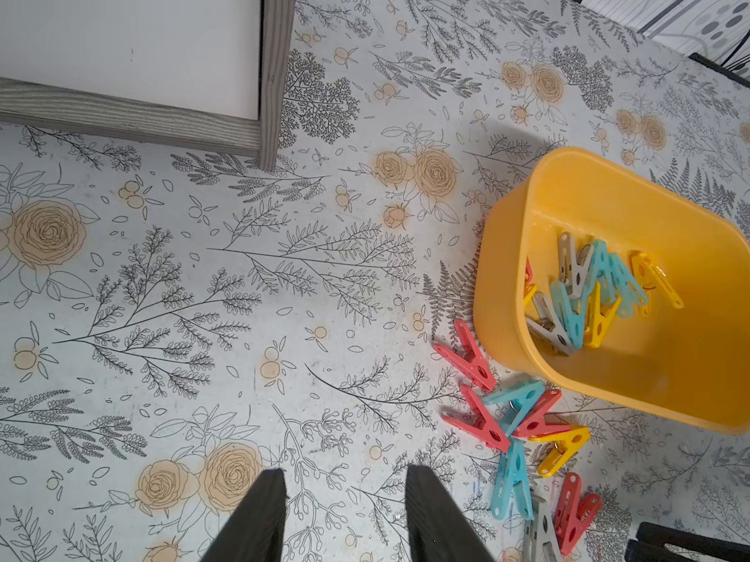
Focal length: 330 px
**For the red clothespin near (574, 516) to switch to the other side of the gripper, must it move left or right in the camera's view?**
left

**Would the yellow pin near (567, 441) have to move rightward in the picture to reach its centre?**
no

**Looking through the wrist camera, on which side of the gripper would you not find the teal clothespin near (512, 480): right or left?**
left

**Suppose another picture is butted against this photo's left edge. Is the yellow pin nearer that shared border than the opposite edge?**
no

